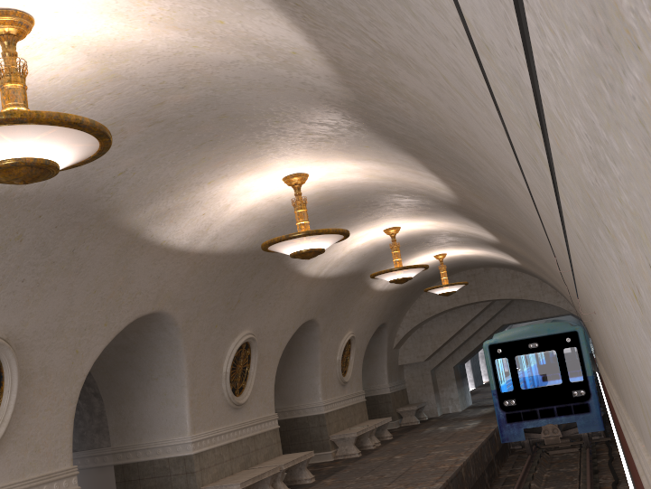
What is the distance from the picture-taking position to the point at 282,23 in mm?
4140

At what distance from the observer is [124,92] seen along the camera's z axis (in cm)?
582

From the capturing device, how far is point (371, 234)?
540 inches

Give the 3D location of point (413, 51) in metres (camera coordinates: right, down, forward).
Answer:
(0.31, -0.67, 2.81)

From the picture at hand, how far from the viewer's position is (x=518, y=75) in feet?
3.79

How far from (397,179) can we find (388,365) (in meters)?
14.1

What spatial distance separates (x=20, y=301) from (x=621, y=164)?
747cm

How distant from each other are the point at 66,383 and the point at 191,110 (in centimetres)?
370

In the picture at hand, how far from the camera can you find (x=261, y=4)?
3918 millimetres

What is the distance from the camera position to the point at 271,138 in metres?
7.48

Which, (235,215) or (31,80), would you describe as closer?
(31,80)

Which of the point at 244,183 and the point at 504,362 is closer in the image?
the point at 244,183

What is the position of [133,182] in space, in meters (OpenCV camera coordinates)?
(-1.81, -0.58, 7.48)

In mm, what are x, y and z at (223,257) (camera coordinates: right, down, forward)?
(-1349, 167, 10554)

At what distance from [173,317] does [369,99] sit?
5.89 m

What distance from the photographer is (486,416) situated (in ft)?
70.8

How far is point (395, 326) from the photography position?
74.1 ft

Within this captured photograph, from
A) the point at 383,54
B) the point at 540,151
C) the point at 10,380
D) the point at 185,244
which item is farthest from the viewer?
the point at 185,244

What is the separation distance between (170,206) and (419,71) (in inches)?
220

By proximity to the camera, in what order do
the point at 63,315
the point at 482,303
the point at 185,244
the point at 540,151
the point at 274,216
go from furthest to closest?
the point at 482,303 → the point at 274,216 → the point at 185,244 → the point at 63,315 → the point at 540,151

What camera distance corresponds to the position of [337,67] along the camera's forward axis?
15.3 feet

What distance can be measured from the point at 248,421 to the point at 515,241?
16.9ft

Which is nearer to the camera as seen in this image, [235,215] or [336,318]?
[235,215]
